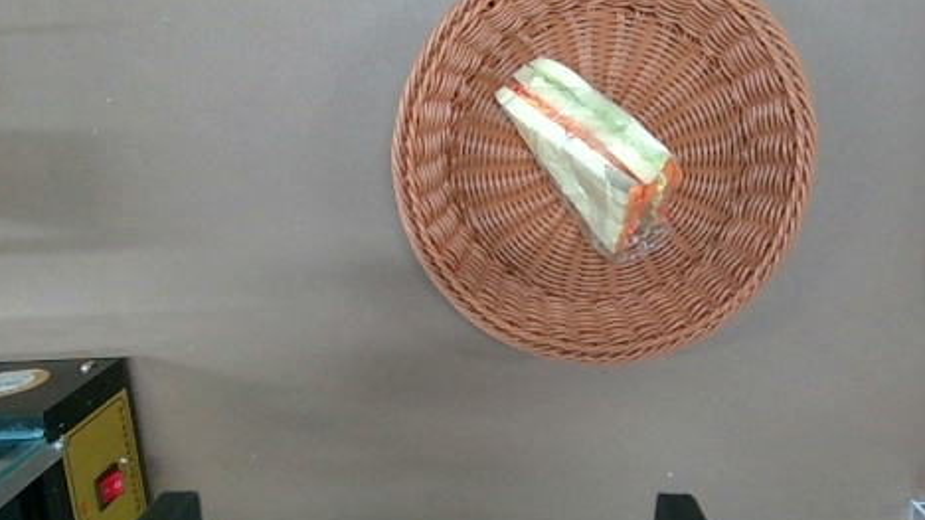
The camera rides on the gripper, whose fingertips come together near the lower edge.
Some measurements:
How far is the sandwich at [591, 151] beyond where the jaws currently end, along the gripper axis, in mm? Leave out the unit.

330

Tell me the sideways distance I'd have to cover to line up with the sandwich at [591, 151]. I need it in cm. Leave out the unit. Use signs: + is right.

+7.6

